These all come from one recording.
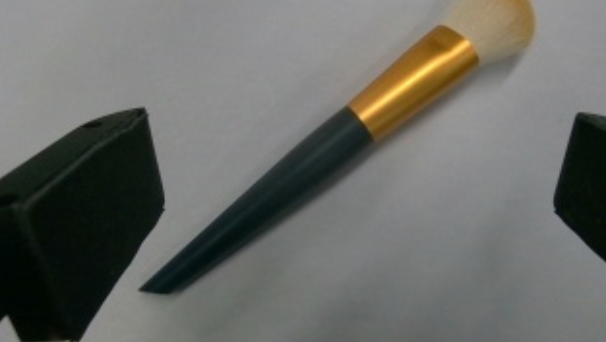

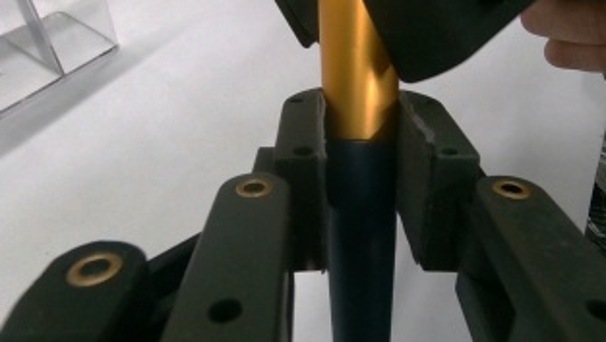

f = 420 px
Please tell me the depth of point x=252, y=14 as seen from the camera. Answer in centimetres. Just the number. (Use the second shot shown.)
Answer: 32
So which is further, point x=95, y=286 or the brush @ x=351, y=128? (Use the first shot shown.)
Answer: brush @ x=351, y=128
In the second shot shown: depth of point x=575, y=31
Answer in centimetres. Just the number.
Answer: 16
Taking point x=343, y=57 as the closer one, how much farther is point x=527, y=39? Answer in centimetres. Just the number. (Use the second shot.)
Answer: 25
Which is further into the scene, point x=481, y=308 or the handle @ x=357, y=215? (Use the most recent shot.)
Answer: handle @ x=357, y=215
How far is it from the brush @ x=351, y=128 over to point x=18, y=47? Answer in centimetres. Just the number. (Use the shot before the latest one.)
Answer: 13
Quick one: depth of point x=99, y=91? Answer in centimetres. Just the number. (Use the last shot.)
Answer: 26
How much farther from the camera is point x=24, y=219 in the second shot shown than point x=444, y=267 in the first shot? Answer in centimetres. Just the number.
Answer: 5
